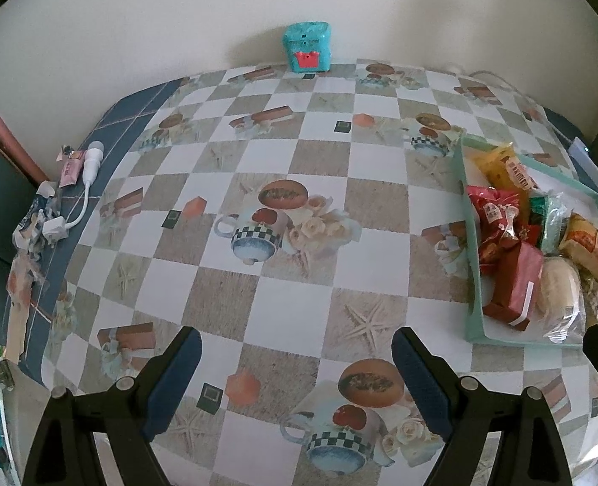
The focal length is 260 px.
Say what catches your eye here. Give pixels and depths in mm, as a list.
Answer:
- printed checked cloth (279, 265): 238 mm

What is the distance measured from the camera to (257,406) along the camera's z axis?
17.8cm

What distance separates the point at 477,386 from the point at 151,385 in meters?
0.107

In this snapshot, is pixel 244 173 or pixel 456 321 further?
pixel 244 173

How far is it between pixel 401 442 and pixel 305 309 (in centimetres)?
14.1

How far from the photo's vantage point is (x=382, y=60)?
0.409 m

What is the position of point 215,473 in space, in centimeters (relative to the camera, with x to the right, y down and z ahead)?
(-7.1, 19.4, 14.8)

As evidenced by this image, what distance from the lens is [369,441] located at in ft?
0.504

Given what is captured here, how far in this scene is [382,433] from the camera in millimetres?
155

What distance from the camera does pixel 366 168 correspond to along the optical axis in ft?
0.914

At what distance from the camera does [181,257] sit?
0.257m

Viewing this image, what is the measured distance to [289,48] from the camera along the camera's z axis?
36.6 cm

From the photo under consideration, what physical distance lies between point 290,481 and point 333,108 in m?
0.438

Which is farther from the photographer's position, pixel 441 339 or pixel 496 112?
pixel 496 112

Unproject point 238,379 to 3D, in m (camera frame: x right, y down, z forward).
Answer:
(-0.050, 0.113, 0.192)

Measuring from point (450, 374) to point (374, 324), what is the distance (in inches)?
5.28

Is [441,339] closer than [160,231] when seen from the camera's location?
Yes

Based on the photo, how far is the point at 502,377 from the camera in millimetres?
156
